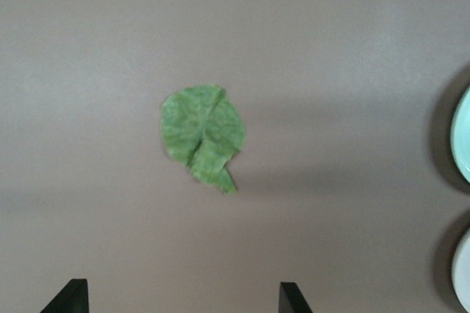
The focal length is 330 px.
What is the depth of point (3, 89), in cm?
41.9
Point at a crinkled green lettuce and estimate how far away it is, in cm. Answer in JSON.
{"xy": [203, 129], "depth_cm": 42.7}
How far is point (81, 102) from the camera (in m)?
0.423
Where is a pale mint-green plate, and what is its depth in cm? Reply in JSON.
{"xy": [457, 146], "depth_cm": 42.2}
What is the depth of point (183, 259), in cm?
47.4
